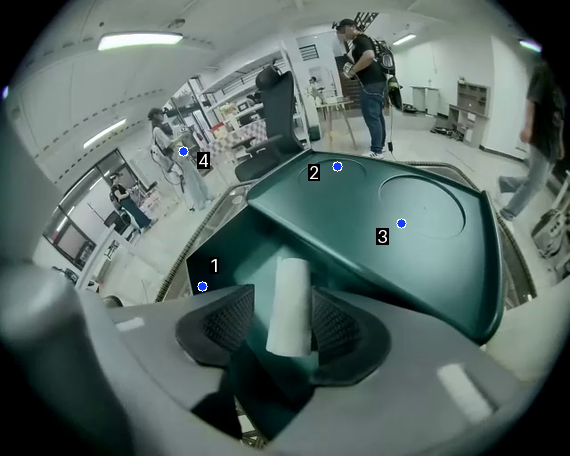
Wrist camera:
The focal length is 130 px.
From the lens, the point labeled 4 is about 55 in away.
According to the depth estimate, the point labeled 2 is 6 in from the camera.
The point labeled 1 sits 5 in from the camera.
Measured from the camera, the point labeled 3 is 3 in away.
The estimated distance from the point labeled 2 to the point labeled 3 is 4 in.
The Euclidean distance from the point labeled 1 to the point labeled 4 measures 79 in.
